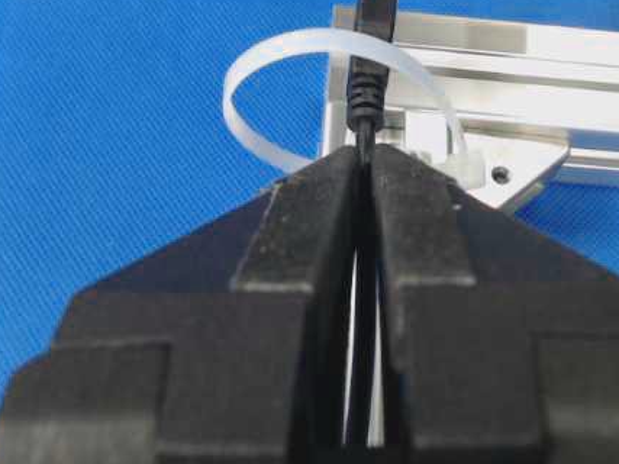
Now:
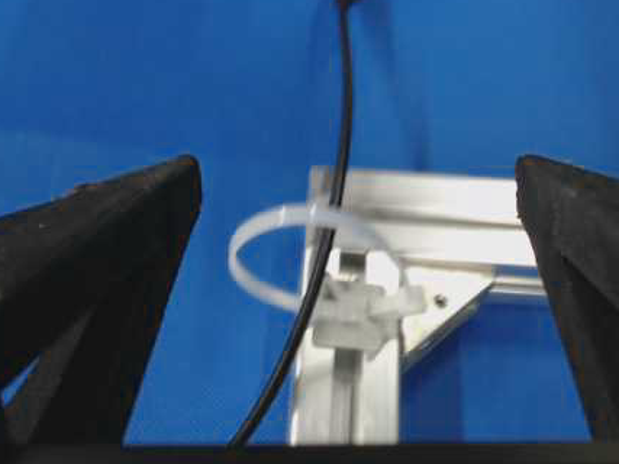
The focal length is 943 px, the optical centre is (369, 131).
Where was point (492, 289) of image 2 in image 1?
[565, 162]
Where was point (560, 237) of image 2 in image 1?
on the gripper
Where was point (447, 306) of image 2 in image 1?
[510, 181]
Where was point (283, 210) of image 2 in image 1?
[300, 30]
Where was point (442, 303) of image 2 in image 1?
[504, 177]
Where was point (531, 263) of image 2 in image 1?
[617, 130]
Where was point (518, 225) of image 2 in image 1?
[603, 81]
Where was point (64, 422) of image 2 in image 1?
on the gripper
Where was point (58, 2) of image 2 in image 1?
out of view
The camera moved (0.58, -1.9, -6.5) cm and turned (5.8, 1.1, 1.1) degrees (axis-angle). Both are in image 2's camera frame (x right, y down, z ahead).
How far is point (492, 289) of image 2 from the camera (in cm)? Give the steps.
In image 1: (565, 162)
Lens distortion: small
Without the rotation = (565, 162) rotated by (-5.8, -1.1, -1.1) degrees = (549, 254)
Disparity in x = 549 − 492 = 57 px
Pixels from centre = 549 − 369 = 180 px
Depth = (focal length × move right − pixels from centre × move ahead) ÷ disparity = (943 × 0.58 − 180 × (-6.5)) ÷ 57 = (546.94 − (-1170)) ÷ 57 = 1716.94 ÷ 57 = 30.1 cm
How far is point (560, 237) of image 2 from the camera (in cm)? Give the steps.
In image 1: it moves with the camera, so can't triangulate
Depth by eye ≈ 13.4 cm
